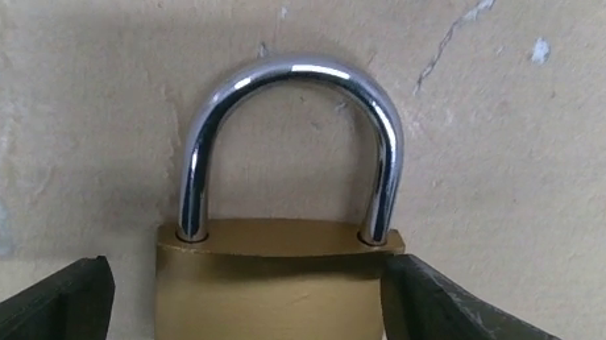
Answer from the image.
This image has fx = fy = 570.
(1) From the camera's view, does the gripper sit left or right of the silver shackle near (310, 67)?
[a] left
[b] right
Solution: [a] left
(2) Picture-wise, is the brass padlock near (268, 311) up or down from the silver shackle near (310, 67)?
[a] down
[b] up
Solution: [a] down
